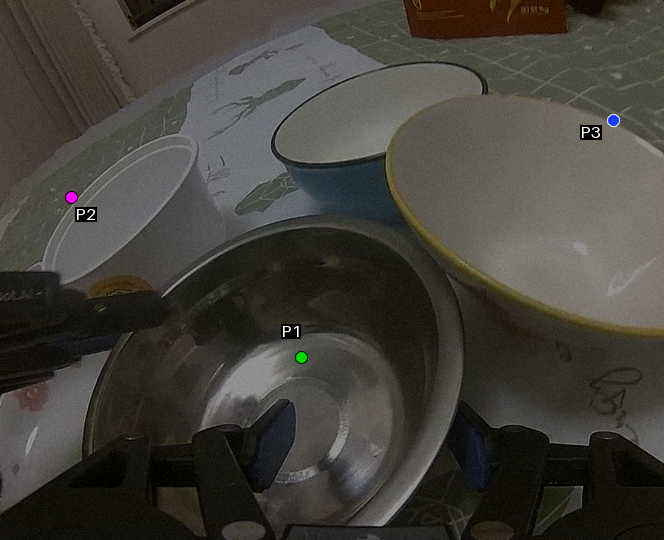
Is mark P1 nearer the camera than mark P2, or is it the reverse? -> Mark P1
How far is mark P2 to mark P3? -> About 78.9 cm
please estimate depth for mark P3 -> About 25.6 cm
